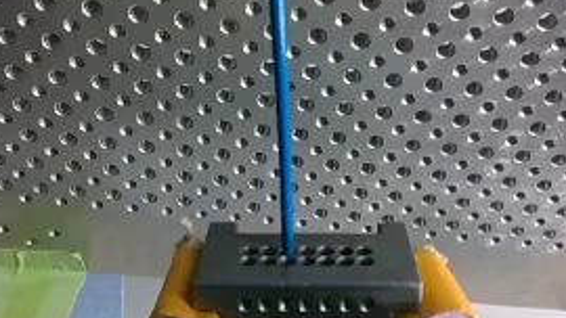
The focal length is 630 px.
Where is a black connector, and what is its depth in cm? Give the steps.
Position in the image: (309, 268)
Edges: (193, 277), (418, 277)
Apparent span = 418 - 193 = 225 px
Real span ~ 4.2 cm
Distance = focal length * real span / apparent span = 630 * 4.2 / 225 = 11.8 cm
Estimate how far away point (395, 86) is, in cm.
31.0
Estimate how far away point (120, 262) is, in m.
0.413
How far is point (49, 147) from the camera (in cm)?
34.5
